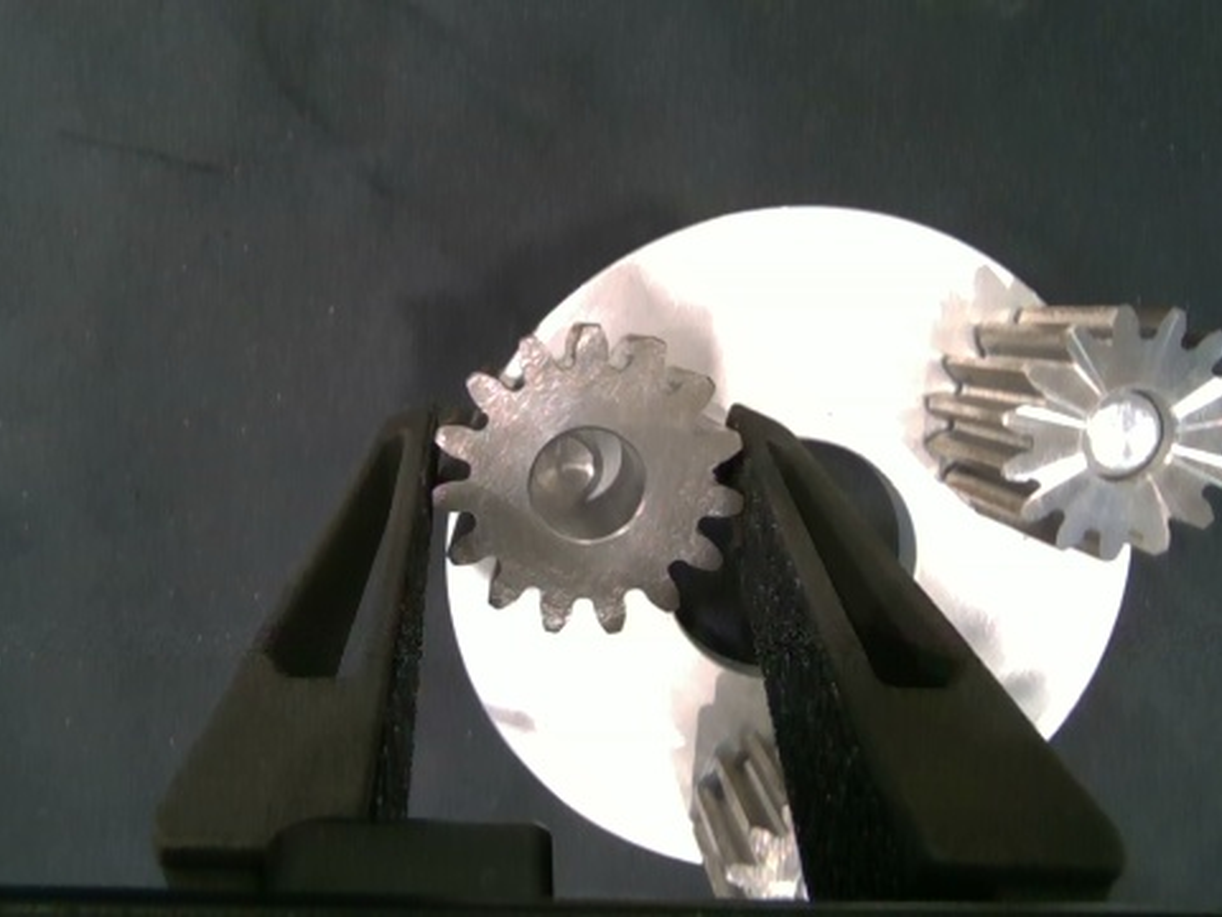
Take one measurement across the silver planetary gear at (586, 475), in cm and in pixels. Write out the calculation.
Actual size ≈ 3.6 cm
Endpoints: (586, 324), (586, 597)
Size in pixels = 597 - 324 = 273 px
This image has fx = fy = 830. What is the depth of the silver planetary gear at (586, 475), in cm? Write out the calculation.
Distance from the camera = focal length * actual size / size in pixels = 830 * 3.6 / 273 = 10.9 cm
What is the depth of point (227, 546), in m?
0.171
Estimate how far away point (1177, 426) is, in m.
0.134
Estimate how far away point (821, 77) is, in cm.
15.6
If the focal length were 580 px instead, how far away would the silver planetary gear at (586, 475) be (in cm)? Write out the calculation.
Distance from the camera = focal length * actual size / size in pixels = 580 * 3.6 / 273 = 7.6 cm
